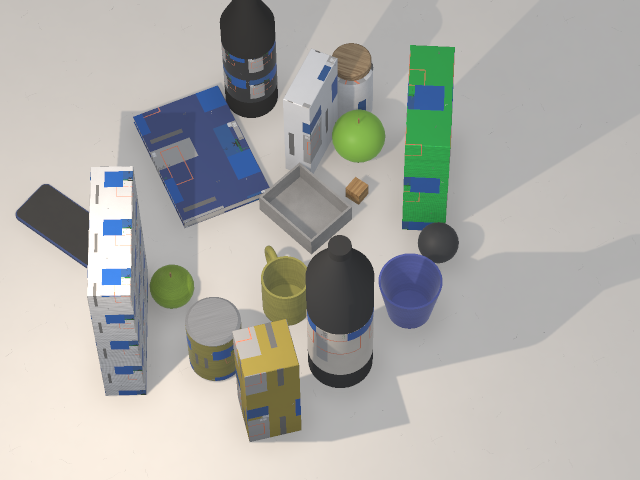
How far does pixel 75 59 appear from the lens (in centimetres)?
362.8

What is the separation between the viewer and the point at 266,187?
11.478 ft

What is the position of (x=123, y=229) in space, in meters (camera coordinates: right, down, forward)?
(-0.249, -0.013, 3.157)

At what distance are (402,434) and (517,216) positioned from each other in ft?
1.232

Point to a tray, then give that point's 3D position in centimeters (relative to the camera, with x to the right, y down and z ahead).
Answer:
(305,208), at (-2.0, -4.4, 349.5)

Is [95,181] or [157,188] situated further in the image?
[157,188]

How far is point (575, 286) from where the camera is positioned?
3432 millimetres

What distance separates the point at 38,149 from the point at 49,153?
0.017m

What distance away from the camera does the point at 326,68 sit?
3.398 meters

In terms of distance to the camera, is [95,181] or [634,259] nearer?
[95,181]

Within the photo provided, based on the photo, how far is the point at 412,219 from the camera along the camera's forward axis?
3.453m

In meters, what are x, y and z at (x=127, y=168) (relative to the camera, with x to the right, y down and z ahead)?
(-0.248, -0.092, 3.203)

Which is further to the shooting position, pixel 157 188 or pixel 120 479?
pixel 157 188

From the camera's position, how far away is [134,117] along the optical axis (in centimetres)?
355.9

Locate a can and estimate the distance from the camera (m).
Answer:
(212, 337), 3.273 m

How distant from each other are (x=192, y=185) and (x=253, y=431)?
0.401 meters

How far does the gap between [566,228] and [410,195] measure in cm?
23.9

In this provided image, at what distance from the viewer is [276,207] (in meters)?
3.496

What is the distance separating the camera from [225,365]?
10.913ft
